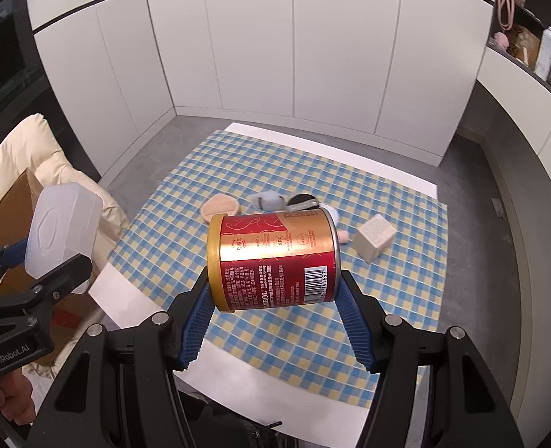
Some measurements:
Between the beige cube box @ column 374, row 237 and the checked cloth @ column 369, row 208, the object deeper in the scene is the checked cloth.
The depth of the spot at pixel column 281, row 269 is 10.3 centimetres.
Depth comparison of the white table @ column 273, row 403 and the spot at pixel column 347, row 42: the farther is the spot at pixel column 347, row 42.
